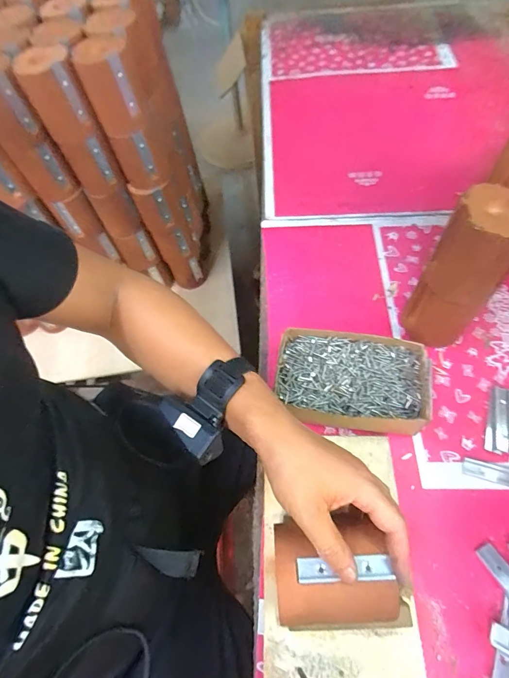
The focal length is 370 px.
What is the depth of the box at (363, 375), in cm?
45.4
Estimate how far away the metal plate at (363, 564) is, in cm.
31.1
